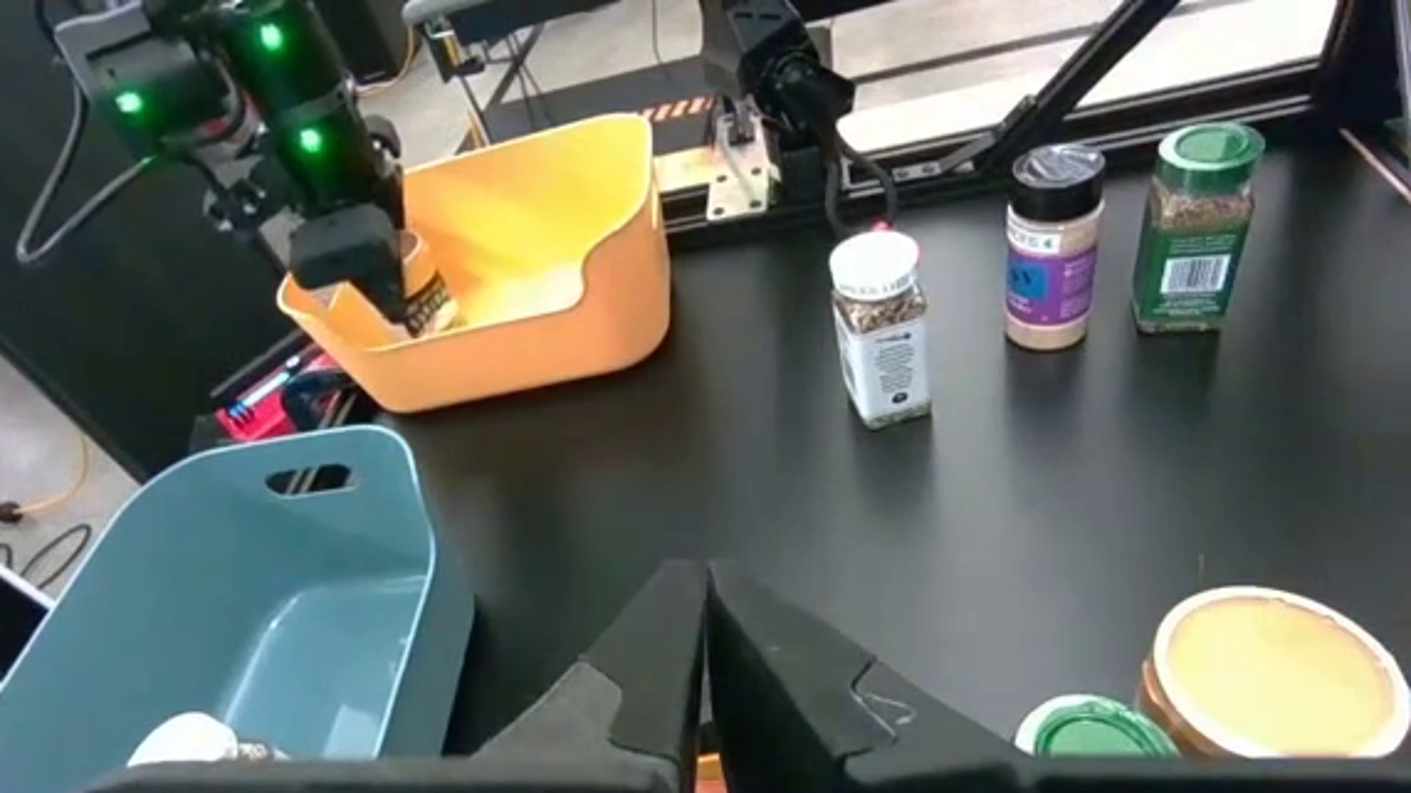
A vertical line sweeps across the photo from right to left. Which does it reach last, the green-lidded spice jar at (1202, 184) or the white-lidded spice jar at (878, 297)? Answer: the white-lidded spice jar
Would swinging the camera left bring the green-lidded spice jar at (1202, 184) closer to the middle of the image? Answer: no
